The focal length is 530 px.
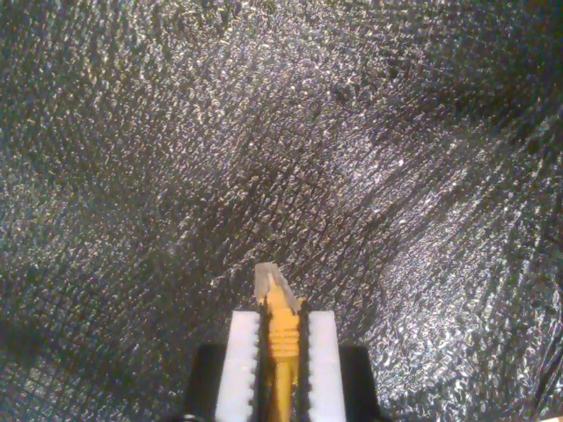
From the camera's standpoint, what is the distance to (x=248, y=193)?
35.4 cm

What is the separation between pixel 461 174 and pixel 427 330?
0.336 ft

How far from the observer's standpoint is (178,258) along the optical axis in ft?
1.177

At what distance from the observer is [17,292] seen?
1.202 ft

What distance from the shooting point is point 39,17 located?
353mm

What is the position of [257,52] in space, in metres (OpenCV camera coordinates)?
(-0.020, -0.102, 0.347)

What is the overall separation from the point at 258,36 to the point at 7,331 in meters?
0.260

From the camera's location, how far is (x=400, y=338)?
13.70 inches

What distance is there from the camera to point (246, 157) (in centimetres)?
35.3

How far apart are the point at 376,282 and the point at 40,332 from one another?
229 millimetres

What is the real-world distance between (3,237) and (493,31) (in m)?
0.348

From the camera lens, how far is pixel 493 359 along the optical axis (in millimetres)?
345

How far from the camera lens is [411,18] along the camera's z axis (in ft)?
1.118

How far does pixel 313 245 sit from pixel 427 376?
0.111 meters

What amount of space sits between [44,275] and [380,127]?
0.245 meters

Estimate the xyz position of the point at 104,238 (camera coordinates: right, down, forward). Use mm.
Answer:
(-123, 20, 361)

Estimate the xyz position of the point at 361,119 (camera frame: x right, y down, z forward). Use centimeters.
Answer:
(4.7, -5.8, 34.6)

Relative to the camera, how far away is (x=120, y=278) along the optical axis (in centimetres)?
36.2
